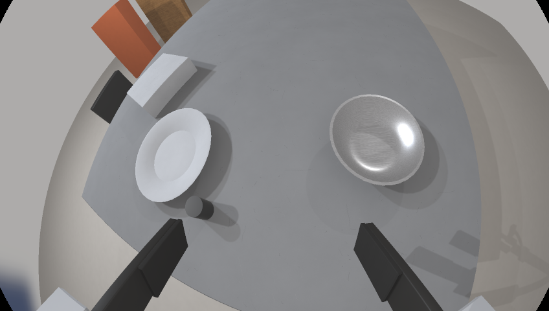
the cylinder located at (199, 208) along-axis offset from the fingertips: 9.9 cm
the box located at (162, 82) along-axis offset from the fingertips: 23.3 cm
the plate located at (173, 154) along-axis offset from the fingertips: 17.4 cm
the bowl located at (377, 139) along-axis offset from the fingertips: 12.4 cm
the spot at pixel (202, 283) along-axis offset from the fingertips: 6.9 cm
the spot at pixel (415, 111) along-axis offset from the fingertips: 13.9 cm
